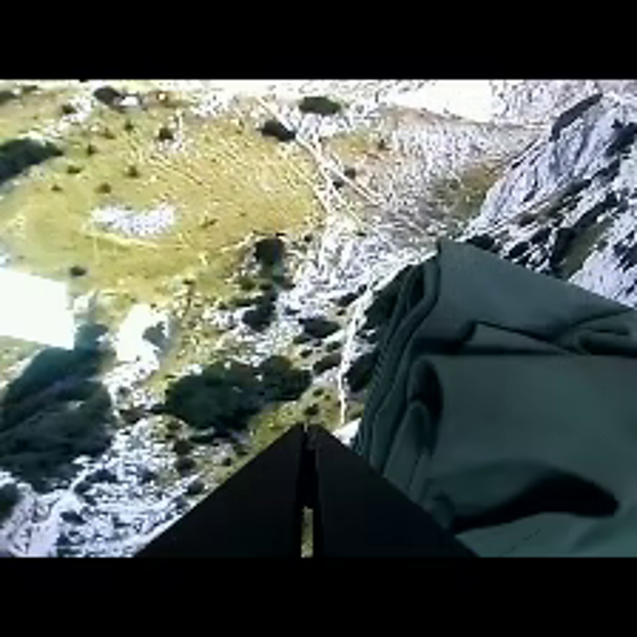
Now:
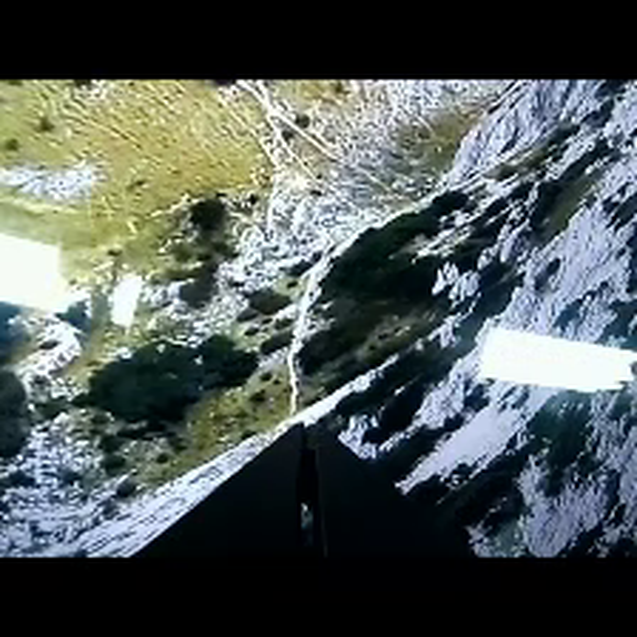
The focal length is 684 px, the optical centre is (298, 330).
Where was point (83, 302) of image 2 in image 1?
[161, 324]
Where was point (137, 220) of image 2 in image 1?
[208, 254]
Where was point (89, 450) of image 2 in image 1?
[164, 453]
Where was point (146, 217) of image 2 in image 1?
[216, 251]
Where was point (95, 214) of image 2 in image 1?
[173, 248]
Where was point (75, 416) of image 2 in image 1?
[153, 422]
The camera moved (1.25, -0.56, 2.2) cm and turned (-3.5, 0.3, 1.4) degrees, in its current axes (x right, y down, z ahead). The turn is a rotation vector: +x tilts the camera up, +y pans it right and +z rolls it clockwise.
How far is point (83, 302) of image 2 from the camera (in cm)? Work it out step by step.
In image 1: (161, 324)
Lens distortion: small
Corrected for the turn = (161, 324) rotated by (3.5, -0.3, -1.4) degrees = (156, 286)
Shift in x = 156 - 83 = 73 px
Pixels from centre = 156 - 298 = -142 px
Depth = (focal length · move right - pixels from centre · move ahead) / shift = (684 · 1.25 - (-142) · 2.2) / 73 = (855 - (-312.4)) / 73 = 1167.4 / 73 = 16.0 cm
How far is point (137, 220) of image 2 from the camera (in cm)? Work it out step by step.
In image 1: (208, 254)
Lens distortion: small
Corrected for the turn = (208, 254) rotated by (3.5, -0.3, -1.4) degrees = (201, 214)
Shift in x = 201 - 137 = 64 px
Pixels from centre = 201 - 298 = -97 px
Depth = (focal length · move right - pixels from centre · move ahead) / shift = (684 · 1.25 - (-97) · 2.2) / 64 = (855 - (-213.4)) / 64 = 1068.4 / 64 = 16.7 cm
